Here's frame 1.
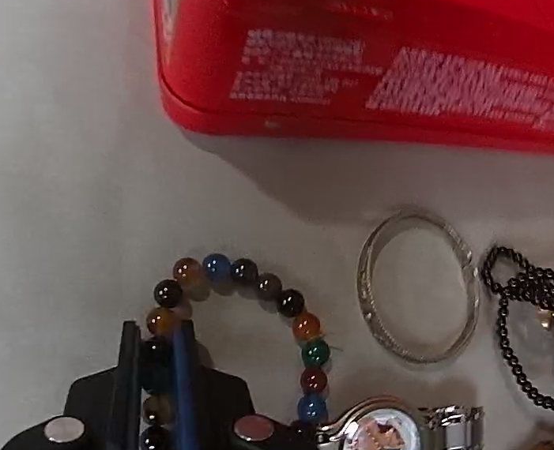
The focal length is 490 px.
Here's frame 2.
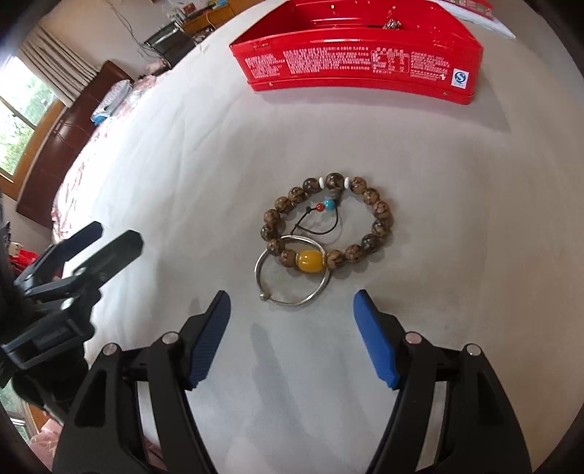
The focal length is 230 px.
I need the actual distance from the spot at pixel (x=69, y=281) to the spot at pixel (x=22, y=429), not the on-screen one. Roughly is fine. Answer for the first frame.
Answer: 4 centimetres.
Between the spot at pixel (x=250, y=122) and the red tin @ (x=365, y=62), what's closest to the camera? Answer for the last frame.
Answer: The red tin @ (x=365, y=62).
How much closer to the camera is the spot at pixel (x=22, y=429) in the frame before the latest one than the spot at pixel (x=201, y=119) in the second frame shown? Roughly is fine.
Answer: 13 centimetres.
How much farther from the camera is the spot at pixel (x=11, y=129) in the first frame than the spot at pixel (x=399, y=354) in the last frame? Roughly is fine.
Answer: 7 centimetres.
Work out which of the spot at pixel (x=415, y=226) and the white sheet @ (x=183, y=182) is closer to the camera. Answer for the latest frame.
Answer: The spot at pixel (x=415, y=226).
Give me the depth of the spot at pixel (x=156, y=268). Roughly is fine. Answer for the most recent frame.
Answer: 18 centimetres.
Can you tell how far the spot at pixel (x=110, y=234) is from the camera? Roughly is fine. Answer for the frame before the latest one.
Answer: 13 centimetres.
